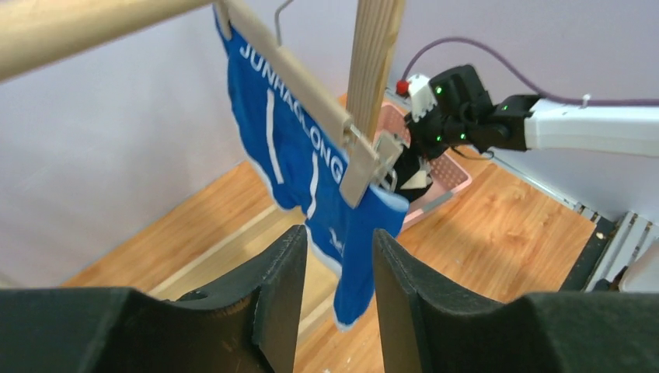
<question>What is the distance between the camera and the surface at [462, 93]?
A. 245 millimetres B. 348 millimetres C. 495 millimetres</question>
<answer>C</answer>
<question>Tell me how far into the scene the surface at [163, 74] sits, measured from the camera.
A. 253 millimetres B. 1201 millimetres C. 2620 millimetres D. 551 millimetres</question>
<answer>D</answer>
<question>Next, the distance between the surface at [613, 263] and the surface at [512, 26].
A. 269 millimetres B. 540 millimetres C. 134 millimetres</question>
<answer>B</answer>
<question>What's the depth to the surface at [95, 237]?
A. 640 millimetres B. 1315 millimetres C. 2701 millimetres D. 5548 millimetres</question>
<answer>A</answer>
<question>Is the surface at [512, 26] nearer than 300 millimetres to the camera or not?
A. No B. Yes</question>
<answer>A</answer>
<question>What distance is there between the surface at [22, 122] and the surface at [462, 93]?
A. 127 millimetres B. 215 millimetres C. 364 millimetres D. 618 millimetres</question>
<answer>D</answer>
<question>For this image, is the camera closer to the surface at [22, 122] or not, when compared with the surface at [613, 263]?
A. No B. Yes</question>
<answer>B</answer>
